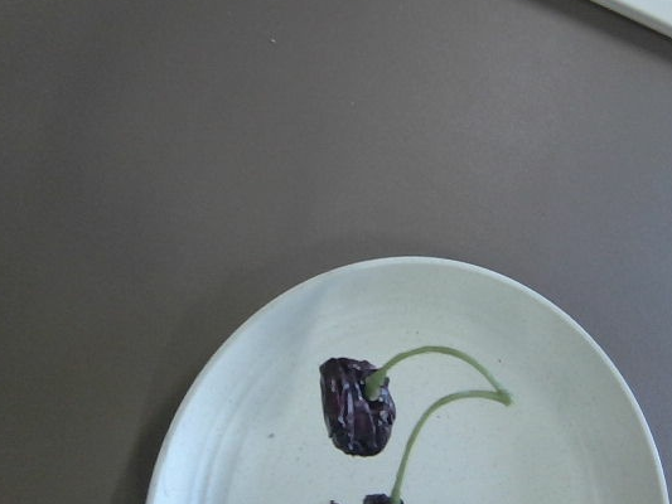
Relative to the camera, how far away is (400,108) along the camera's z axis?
0.28 meters

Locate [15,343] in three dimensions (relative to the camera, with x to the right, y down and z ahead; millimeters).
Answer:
(-123, 35, 228)

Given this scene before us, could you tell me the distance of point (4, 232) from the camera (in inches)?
9.36

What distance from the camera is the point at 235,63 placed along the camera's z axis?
0.28m

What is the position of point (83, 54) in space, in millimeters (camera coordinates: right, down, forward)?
(-113, -88, 262)

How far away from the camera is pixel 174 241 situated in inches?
9.82

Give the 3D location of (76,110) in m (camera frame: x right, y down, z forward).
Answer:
(-0.113, -0.062, 0.255)

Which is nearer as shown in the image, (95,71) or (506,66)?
(95,71)

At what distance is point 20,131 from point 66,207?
39 mm

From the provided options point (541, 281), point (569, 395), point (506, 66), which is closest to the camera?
point (569, 395)

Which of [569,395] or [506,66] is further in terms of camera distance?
[506,66]

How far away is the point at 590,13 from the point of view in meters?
0.32

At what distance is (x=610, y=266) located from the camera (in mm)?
285

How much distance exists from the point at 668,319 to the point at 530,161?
102 millimetres

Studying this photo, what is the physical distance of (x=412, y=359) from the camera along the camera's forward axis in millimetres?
251

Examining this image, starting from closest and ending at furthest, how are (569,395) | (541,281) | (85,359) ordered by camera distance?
(85,359), (569,395), (541,281)

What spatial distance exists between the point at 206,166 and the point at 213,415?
10.7 centimetres

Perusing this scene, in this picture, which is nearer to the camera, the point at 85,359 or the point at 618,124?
the point at 85,359

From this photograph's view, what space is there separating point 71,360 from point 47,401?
0.054 ft

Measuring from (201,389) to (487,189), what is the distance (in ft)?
0.53

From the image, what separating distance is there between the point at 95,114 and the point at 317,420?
16.2 centimetres

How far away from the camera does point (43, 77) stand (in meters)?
0.26

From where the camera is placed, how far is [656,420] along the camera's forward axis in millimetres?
270
